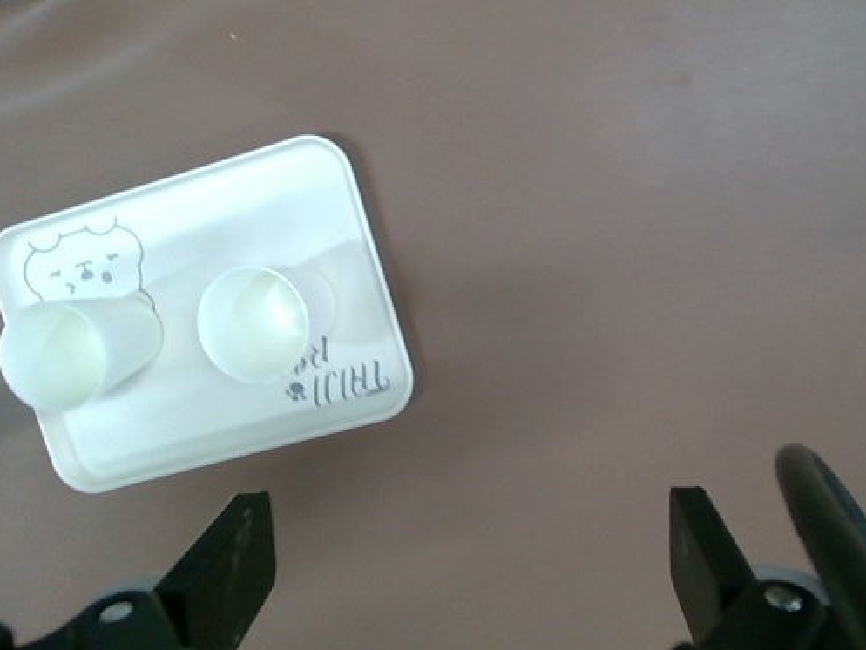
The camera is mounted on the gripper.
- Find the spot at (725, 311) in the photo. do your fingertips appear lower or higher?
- Lower
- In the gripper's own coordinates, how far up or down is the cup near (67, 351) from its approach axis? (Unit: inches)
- 1.6 inches down
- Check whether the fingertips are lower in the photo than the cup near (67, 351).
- Yes
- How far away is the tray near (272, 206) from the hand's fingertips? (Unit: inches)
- About 15.7 inches
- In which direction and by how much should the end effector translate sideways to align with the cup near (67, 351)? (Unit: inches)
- 11.5 inches to the left
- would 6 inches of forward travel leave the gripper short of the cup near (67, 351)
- Yes
